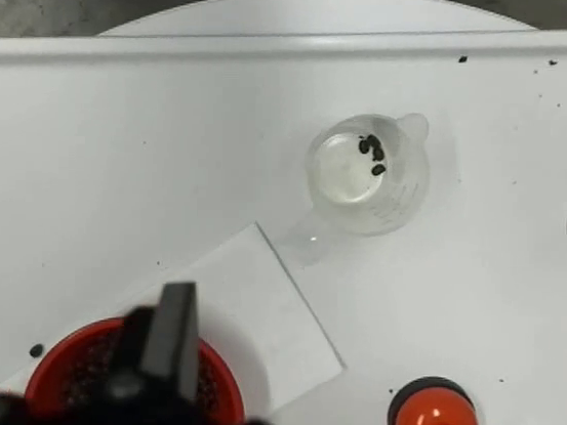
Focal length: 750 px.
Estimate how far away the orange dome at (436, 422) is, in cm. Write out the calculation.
Actual size ≈ 7.2 cm
Endpoints: (388, 422), (478, 422)
Apparent size = 478 - 388 = 90 px
Distance from the camera = focal length × actual size / apparent size = 750 × 7.2 / 90 = 60.0 cm
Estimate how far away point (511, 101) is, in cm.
59.6
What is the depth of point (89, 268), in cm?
61.1
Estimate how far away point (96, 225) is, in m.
0.605
